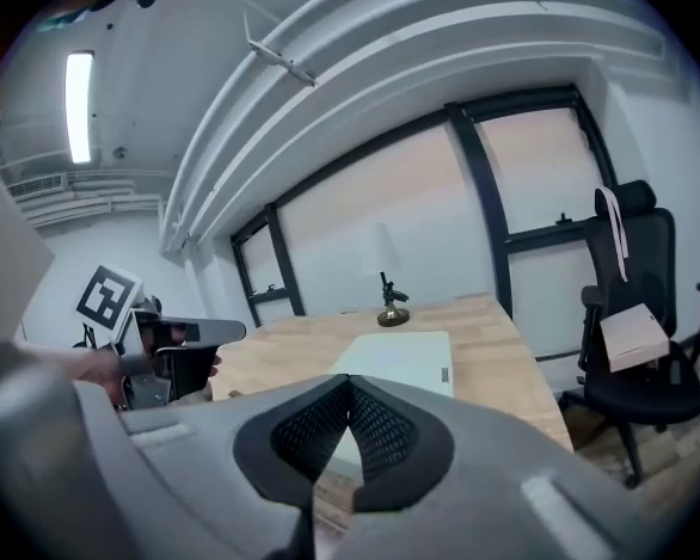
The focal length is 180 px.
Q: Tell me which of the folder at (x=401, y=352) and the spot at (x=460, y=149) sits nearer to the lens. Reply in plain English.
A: The folder at (x=401, y=352) is in front.
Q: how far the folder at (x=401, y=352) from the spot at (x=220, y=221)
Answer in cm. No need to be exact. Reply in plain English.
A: Somewhere around 209 cm.
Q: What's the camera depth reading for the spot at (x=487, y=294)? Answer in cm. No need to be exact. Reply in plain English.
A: About 62 cm.
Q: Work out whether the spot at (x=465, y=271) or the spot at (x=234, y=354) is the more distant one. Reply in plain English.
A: the spot at (x=465, y=271)
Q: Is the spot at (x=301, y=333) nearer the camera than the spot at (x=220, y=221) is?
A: yes
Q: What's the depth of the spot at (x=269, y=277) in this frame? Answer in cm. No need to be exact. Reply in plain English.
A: Its depth is about 191 cm.
